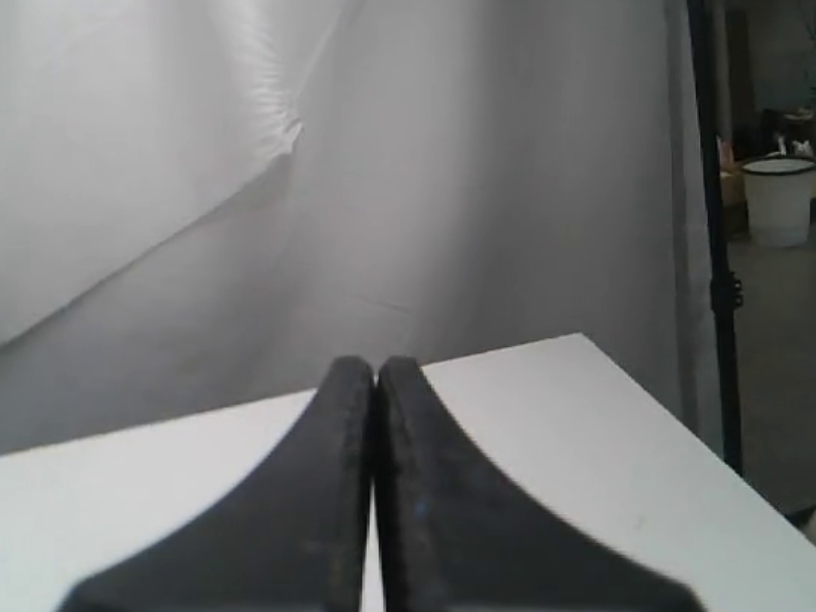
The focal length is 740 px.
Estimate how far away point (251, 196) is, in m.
0.853
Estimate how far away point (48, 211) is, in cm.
82.8
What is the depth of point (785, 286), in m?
2.279
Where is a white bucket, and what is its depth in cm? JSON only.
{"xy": [780, 200], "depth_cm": 250.4}
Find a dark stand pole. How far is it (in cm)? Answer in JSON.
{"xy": [708, 184], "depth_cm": 91.9}
